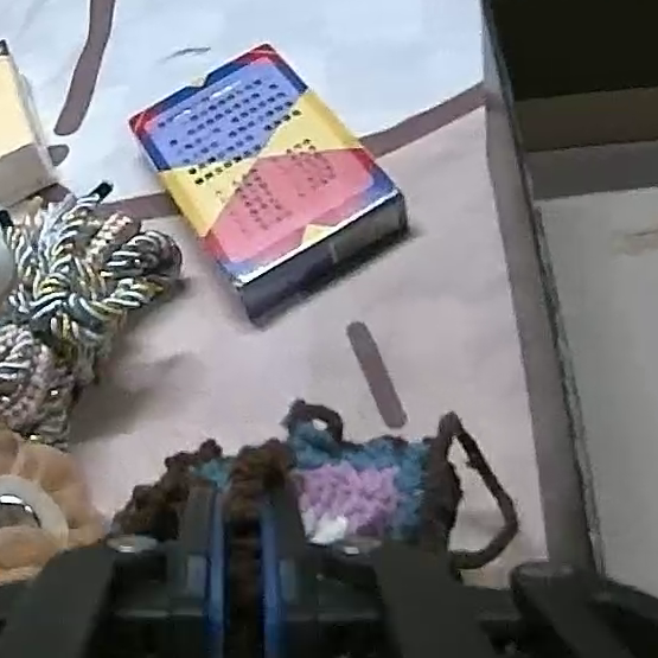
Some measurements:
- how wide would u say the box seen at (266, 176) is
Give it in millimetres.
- approximately 59 mm
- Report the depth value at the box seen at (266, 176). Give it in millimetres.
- approximately 280 mm
